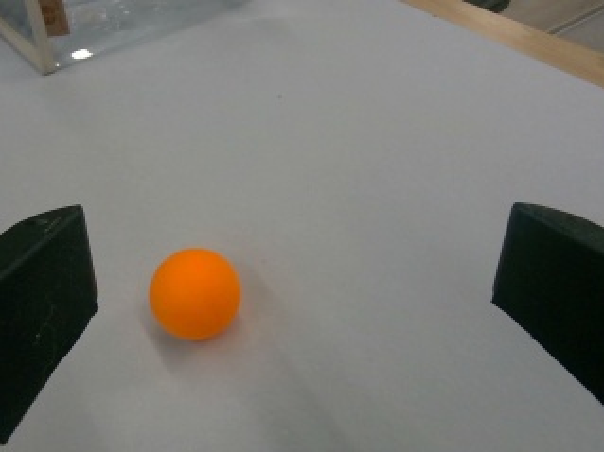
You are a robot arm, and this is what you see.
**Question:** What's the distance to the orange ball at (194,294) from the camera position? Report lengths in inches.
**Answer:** 6.7 in.

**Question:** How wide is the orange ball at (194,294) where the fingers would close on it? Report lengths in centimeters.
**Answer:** Around 3.8 cm, I'd say.

